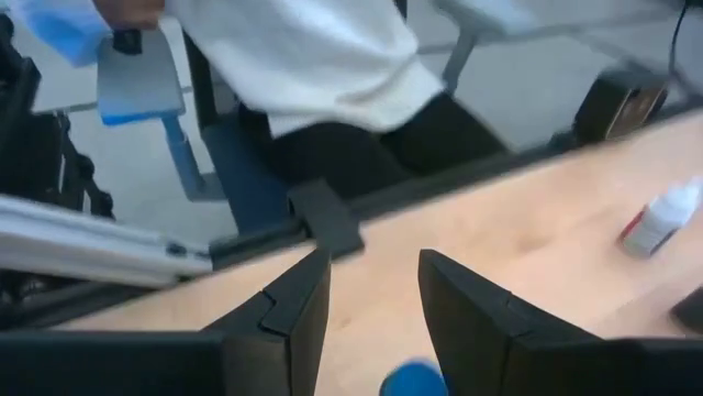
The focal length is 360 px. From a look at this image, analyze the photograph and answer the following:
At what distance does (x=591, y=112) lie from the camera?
10.52 inches

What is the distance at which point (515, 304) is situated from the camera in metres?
0.069

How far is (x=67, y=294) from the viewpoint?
0.173 meters

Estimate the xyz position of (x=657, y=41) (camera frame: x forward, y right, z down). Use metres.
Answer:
(2.406, 2.107, -1.086)

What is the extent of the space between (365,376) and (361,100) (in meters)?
0.521

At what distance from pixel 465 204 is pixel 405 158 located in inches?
15.70

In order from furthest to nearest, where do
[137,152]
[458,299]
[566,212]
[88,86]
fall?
[88,86]
[137,152]
[566,212]
[458,299]

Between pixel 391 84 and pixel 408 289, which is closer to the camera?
pixel 408 289

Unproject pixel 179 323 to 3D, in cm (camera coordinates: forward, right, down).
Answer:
(16.9, -8.1, 5.9)

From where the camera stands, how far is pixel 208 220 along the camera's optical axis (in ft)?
3.717

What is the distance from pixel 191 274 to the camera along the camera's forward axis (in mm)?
188

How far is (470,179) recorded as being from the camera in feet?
0.816

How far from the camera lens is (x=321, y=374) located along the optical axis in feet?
0.510

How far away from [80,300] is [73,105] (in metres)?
2.014

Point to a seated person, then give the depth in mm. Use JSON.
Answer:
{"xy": [317, 66], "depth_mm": 563}

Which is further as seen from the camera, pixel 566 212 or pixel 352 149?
pixel 352 149

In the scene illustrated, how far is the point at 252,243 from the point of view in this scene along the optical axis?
204 mm

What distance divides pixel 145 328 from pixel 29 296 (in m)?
0.057
